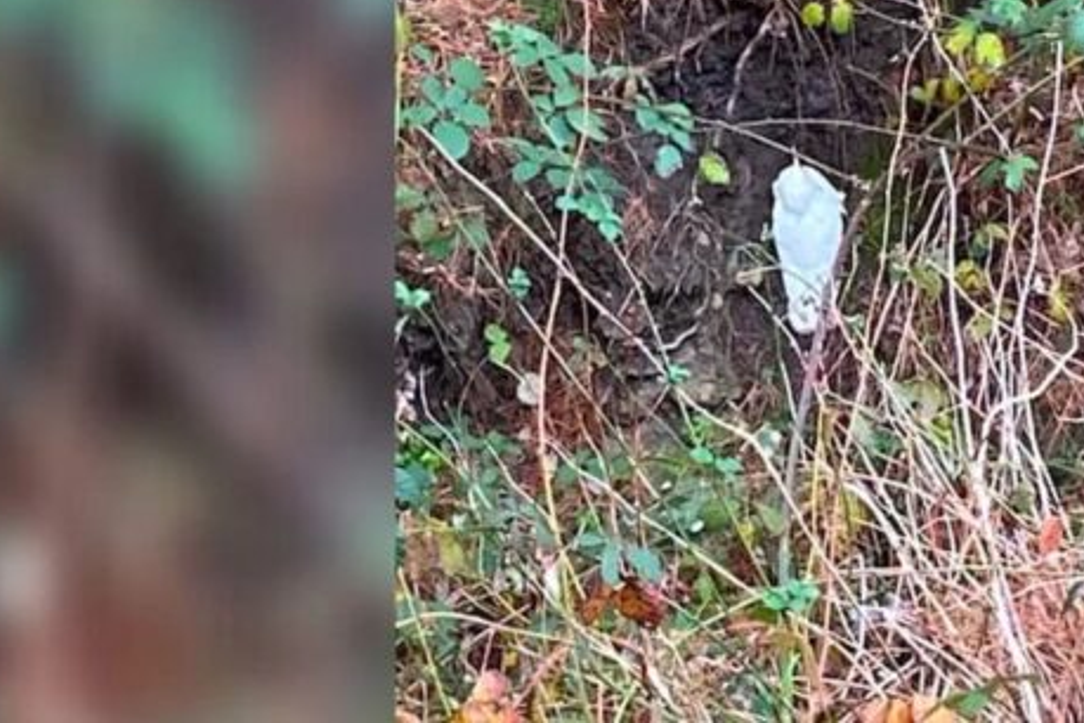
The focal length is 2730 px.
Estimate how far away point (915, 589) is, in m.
3.032
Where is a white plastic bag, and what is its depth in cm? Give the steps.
Pixel: (806, 239)
Edges: (806, 166), (806, 331)
Size in the image = 331 - 166 = 165 px
Physical size: about 20.0 cm
Distance from the camera = focal length * physical size / size in the image = 2730 * 20.0 / 165 = 330.9 cm
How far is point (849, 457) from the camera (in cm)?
313.7
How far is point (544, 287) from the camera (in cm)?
326.0
